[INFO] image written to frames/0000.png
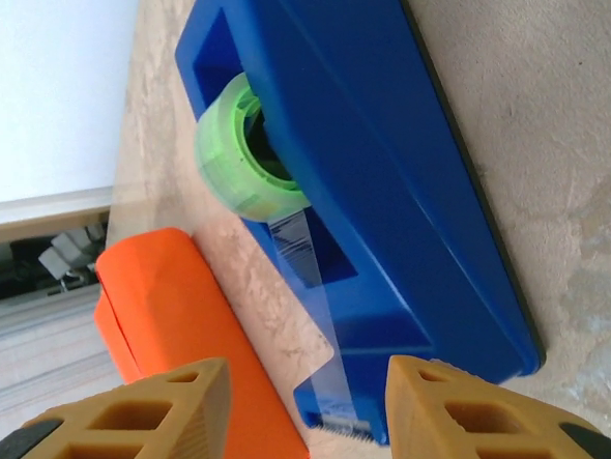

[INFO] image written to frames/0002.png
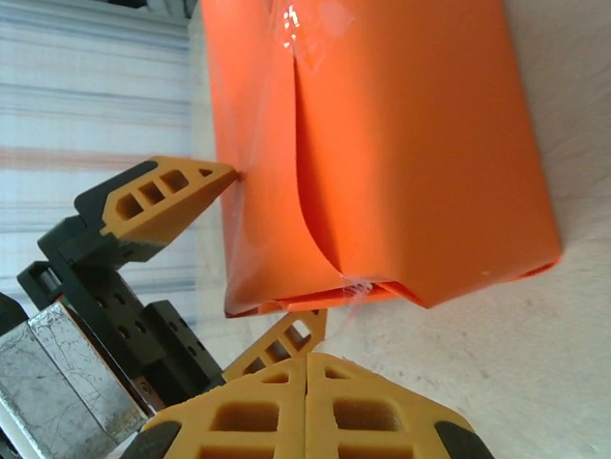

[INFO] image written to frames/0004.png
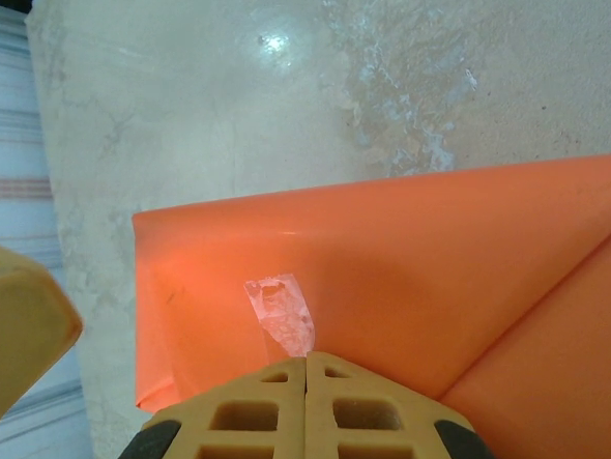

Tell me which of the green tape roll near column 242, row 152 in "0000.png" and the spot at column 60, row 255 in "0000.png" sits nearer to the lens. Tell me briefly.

The green tape roll near column 242, row 152 in "0000.png" is nearer.

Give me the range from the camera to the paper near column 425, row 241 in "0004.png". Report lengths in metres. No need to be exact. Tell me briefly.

Roughly 0.07 m from the viewpoint.

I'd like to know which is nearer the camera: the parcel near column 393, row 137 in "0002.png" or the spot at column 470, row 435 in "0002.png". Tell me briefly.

Pretty sure it's the spot at column 470, row 435 in "0002.png".

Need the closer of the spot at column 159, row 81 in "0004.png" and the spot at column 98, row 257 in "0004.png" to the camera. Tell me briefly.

The spot at column 159, row 81 in "0004.png" is in front.

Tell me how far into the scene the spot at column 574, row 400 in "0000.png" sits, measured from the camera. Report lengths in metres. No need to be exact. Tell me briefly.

It's roughly 0.13 m from the lens.

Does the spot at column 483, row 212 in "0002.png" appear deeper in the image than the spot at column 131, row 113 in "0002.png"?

No.

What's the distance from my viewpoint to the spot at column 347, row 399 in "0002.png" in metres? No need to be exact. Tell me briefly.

It's 0.07 m away.

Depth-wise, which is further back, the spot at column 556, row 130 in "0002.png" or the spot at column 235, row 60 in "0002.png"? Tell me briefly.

The spot at column 235, row 60 in "0002.png" lies farther out.

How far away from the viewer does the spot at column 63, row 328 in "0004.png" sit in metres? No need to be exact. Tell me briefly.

Roughly 0.07 m.

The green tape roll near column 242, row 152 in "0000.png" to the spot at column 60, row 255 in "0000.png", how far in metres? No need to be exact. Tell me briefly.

Around 3.17 m, point to point.

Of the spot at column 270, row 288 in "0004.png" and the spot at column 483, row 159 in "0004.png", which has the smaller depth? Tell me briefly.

The spot at column 270, row 288 in "0004.png" is in front.

